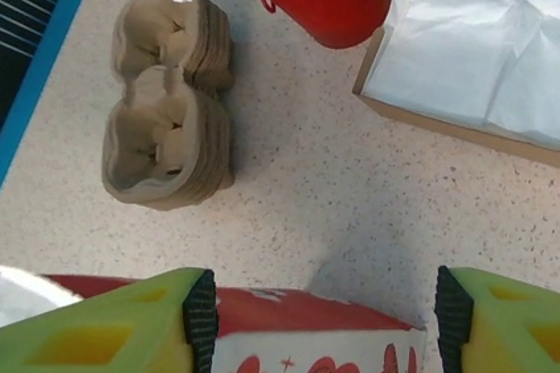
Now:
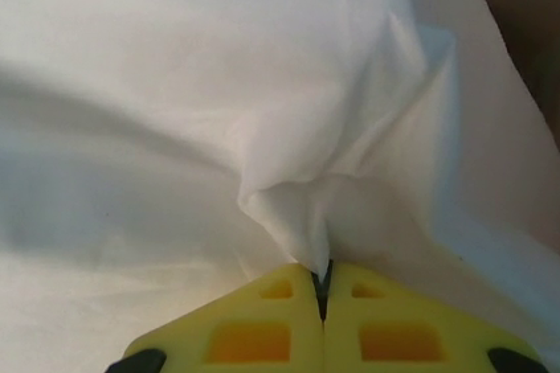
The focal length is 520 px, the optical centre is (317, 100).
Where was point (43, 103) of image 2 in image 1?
out of view
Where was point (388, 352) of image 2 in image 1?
on the gripper
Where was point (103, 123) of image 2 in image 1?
out of view
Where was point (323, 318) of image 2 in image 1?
on the gripper
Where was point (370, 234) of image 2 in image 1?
out of view
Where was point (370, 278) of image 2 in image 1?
on the gripper
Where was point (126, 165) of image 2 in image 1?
out of view
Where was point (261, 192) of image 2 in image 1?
out of view
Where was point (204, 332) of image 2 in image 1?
on the gripper
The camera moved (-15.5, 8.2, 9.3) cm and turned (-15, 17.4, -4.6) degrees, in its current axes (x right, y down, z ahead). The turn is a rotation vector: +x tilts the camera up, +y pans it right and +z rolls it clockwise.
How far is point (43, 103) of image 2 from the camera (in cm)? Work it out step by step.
Same point in image 1: out of view, so can't triangulate
Depth by eye ≈ 11.2 cm
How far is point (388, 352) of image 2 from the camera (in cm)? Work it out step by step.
Same point in image 1: it moves with the camera, so can't triangulate
Depth by eye ≈ 7.1 cm
